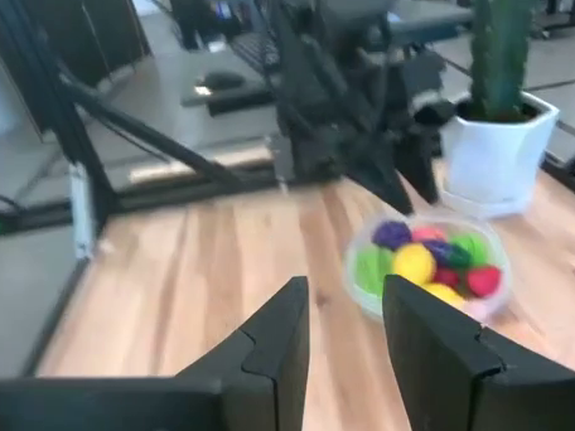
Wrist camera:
**What's the distance from my viewpoint to pixel column 394, row 107?
a) 0.383 m
b) 0.603 m**
a

**What's the distance from my viewpoint to pixel column 130, row 32?
a) 4.721 m
b) 2.700 m**
a

**What's the distance from my viewpoint to pixel column 331, row 299?
a) 0.888 m
b) 2.990 m
c) 1.629 m
d) 0.484 m**
d

**What's the distance from my viewpoint to pixel column 61, row 226?
a) 1.013 m
b) 0.722 m**
b

**What's the distance from my viewpoint to pixel column 353, row 321?
a) 0.449 m
b) 0.935 m**
a

**What's the distance from my viewpoint to pixel column 92, row 290?
a) 0.566 m
b) 0.856 m
c) 0.375 m**
a

**Estimate the distance from the camera to pixel column 367, row 183.
a) 0.084 m
b) 0.183 m
c) 0.395 m**
c

**how far apart pixel column 367, row 183 and pixel column 92, row 290
a) 0.406 m
b) 0.220 m**
a

